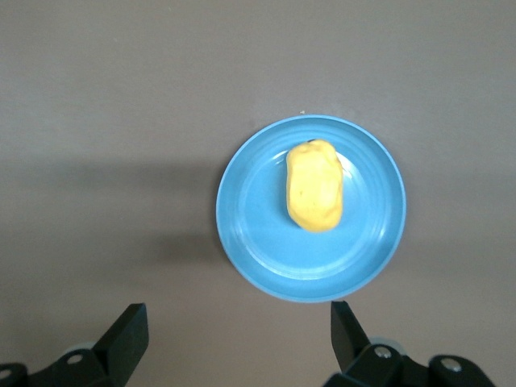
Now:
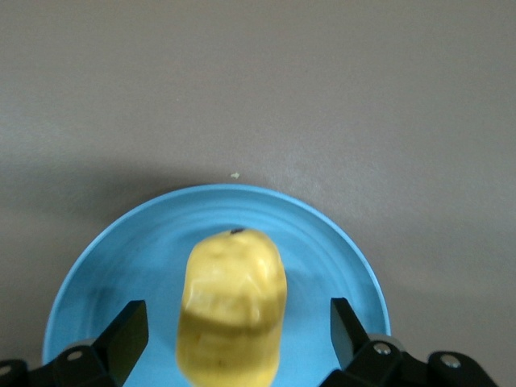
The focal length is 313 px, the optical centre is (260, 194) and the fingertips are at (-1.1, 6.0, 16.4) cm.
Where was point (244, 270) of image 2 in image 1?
[321, 157]
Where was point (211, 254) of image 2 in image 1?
[301, 151]
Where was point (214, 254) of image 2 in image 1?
[302, 151]
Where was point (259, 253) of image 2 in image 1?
[326, 148]
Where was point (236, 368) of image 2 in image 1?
[321, 209]
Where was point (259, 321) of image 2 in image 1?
[331, 182]
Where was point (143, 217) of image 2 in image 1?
[256, 141]
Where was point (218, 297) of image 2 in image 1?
[308, 171]
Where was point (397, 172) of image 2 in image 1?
[401, 97]
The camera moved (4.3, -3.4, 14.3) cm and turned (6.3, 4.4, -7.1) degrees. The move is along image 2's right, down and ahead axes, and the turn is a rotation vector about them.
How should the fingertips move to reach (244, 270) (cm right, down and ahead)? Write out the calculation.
In image 1: (321, 157)
Lens distortion: small
Without the rotation = (321, 157) rotated by (-6.3, -4.4, 7.1) degrees = (298, 198)
Shift in y = 198 − 270 = -72 px
Pixels from centre = 198 − 194 = 4 px
Depth = (focal length × move down − pixels from centre × move ahead) ÷ shift = (313 × (-3.4) − 4 × 14.3) ÷ (-72) = (-1064.2 − 57.2) ÷ (-72) = -1121.4 ÷ (-72) = 15.6 cm
Right of the camera = (x − centre x) × depth ÷ focal length = (244 − 260) × 15.6 ÷ 313 = -0.8 cm
Down from the camera = (y − centre y) × depth ÷ focal length = (270 − 194) × 15.6 ÷ 313 = 3.8 cm
Offset = (right, down, depth) − fingertips = (-0.8, 3.8, 15.6) − (-1.1, 6.0, 16.4) = (0.3, -2.2, -0.8) cm
Between the fingers? no
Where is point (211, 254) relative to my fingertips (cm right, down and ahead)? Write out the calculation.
In image 1: (301, 151)
Lens distortion: small
Without the rotation = (301, 151) rotated by (-6.3, -4.4, 7.1) degrees = (279, 190)
Shift in x = 279 − 211 = 68 px
Pixels from centre = 279 − 260 = 19 px
Depth = (focal length × move right − pixels from centre × move ahead) ÷ shift = (313 × 4.3 − 19 × 14.3) ÷ 68 = (1345.9 − 271.7) ÷ 68 = 1074.2 ÷ 68 = 15.8 cm
Right of the camera = (x − centre x) × depth ÷ focal length = (211 − 260) × 15.8 ÷ 313 = -2.5 cm
Down from the camera = (y − centre y) × depth ÷ focal length = (254 − 194) × 15.8 ÷ 313 = 3.0 cm
Offset = (right, down, depth) − fingertips = (-2.5, 3.0, 15.8) − (-1.1, 6.0, 16.4) = (-1.4, -3.0, -0.6) cm
Between the fingers? no
